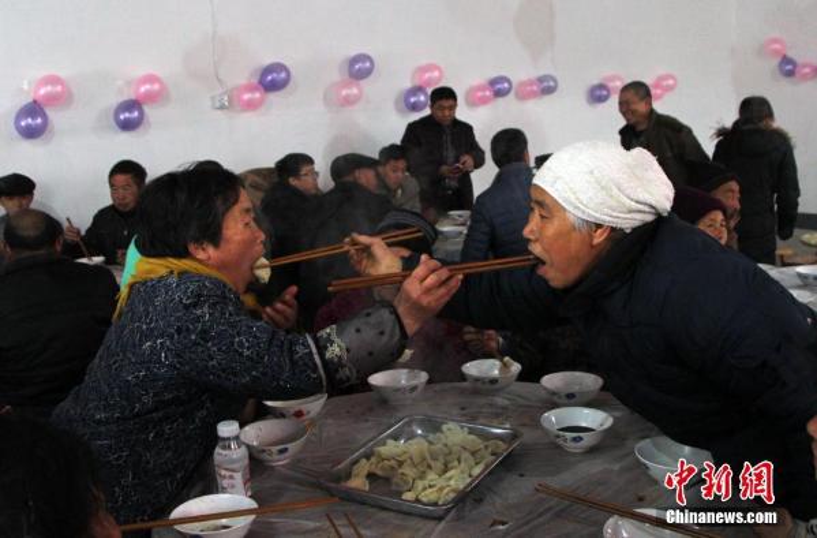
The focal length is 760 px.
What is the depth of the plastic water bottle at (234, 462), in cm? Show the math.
Opposite edges: (228, 420), (233, 494)
True span ≈ 18.1 cm
Span in pixels = √((233 - 228)² + (494 - 420)²) = 74 px
Depth = focal length × true span / span in pixels = 760 × 18.1 / 74 = 185.9 cm
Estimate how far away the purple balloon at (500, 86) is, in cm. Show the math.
Opposite edges: (487, 83), (512, 83)
True span ≈ 28.8 cm
Span in pixels = 512 - 487 = 25 px
Depth = focal length × true span / span in pixels = 760 × 28.8 / 25 = 875.5 cm
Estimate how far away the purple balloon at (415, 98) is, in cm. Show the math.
Opposite edges: (415, 85), (415, 112)
True span ≈ 29.6 cm
Span in pixels = 112 - 85 = 27 px
Depth = focal length × true span / span in pixels = 760 × 29.6 / 27 = 833.2 cm
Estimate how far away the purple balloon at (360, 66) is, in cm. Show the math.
Opposite edges: (346, 66), (374, 66)
True span ≈ 28.9 cm
Span in pixels = 374 - 346 = 28 px
Depth = focal length × true span / span in pixels = 760 × 28.9 / 28 = 784.4 cm
